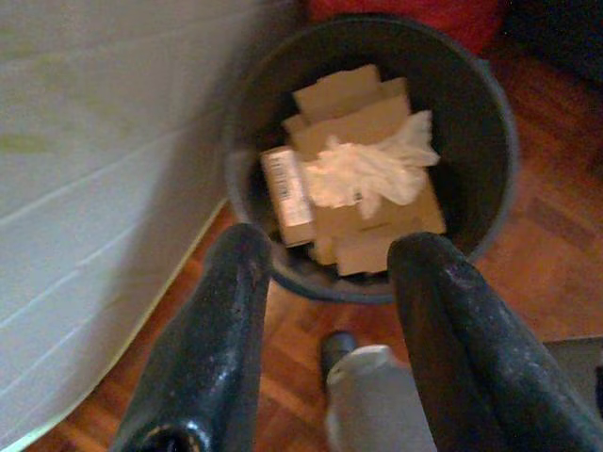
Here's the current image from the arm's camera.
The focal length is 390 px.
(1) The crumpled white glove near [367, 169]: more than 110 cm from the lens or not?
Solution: no
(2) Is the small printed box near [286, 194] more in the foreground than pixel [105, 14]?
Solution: no
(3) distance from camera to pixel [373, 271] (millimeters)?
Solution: 458
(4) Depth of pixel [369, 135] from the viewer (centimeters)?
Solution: 46.9
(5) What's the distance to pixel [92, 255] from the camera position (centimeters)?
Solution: 34.8
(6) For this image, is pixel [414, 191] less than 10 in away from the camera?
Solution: no
